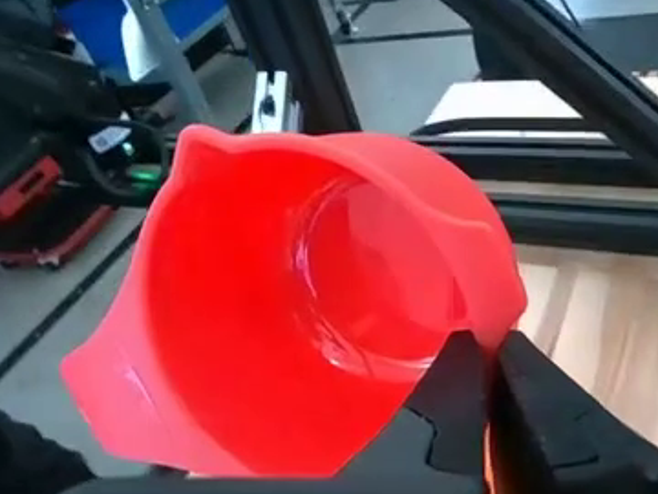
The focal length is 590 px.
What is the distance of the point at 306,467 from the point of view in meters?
0.123

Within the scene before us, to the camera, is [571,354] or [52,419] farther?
[52,419]

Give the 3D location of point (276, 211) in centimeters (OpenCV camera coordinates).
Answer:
(-1.1, -0.8, 14.0)

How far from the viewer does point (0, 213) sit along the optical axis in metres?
2.002

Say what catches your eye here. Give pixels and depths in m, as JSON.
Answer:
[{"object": "red cup", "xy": [304, 299], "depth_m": 0.146}]

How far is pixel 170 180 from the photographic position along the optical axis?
0.422 ft

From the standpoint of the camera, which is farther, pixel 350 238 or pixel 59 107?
pixel 59 107

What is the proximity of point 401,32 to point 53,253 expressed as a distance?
1.505m

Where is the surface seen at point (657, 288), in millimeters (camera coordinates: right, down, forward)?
(152, 19, 254)

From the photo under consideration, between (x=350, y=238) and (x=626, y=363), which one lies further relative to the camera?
(x=626, y=363)

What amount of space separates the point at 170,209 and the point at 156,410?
1.72 inches

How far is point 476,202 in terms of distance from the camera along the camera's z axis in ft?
0.362

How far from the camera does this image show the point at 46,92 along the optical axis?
42.4cm

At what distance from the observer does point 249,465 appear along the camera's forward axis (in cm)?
12.3

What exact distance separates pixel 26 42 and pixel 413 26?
2.173 m

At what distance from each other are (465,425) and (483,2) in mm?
208

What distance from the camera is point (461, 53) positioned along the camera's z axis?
6.804 feet

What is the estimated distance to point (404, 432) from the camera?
0.219 feet
